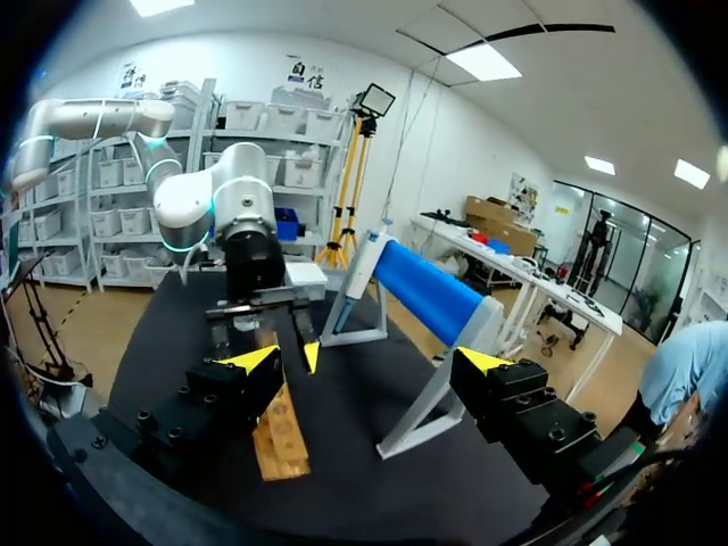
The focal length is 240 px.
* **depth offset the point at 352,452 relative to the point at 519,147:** -3.1 m.
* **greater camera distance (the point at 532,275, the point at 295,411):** The point at 532,275.
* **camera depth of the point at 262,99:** 1.7 m.
